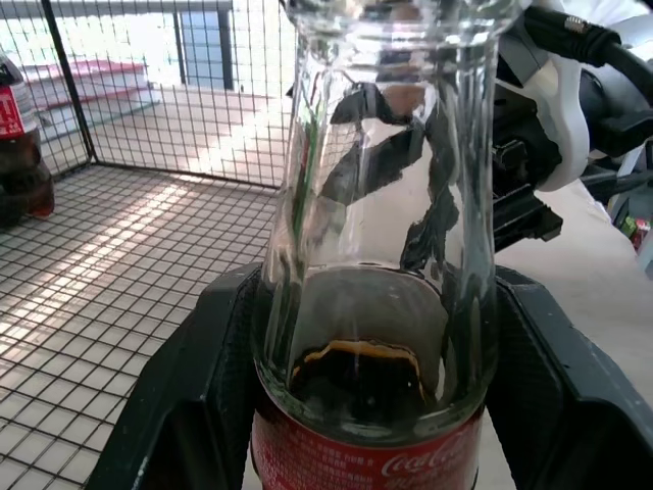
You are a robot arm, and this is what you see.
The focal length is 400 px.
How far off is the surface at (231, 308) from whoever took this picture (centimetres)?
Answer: 7.2 cm, roughly.
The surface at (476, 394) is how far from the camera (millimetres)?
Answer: 69 mm, roughly.
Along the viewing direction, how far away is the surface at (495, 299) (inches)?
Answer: It's 2.9 in away.
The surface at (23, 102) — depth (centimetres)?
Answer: The depth is 29.5 cm.
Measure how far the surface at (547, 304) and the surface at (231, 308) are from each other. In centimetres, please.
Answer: Approximately 5.6 cm.
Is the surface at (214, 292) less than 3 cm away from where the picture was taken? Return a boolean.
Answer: False
